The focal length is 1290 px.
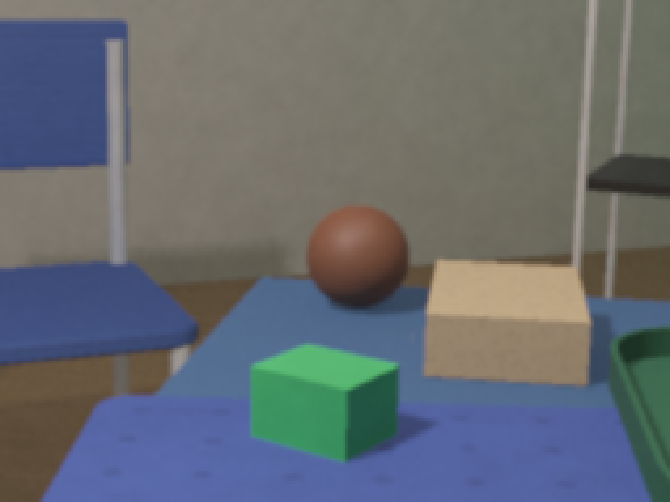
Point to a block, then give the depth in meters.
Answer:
[325,401], 0.494 meters

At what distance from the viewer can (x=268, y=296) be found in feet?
2.395

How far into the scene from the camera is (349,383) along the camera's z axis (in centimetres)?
49.5

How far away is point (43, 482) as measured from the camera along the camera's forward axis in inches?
93.40

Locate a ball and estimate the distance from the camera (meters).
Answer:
(357, 257), 0.679 meters

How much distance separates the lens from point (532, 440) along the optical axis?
20.52 inches

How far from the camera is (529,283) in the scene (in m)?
0.644

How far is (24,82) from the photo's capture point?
199.0 cm

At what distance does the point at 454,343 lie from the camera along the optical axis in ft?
1.939

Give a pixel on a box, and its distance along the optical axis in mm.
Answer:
(509, 325), 586 mm

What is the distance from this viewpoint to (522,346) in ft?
1.927
